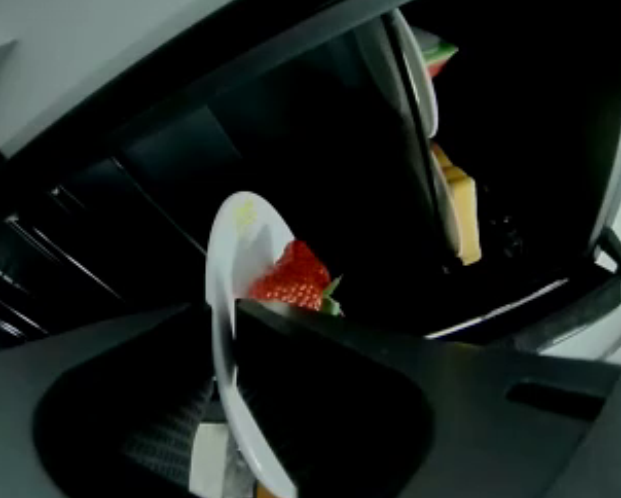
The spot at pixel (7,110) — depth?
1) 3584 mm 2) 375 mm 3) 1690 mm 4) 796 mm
2
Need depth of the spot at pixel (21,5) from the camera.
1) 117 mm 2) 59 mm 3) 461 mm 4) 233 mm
4
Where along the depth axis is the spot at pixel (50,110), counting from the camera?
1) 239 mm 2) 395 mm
2
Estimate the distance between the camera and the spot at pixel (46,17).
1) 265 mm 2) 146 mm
1
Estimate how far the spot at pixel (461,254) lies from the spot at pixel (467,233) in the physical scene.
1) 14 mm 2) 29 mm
2
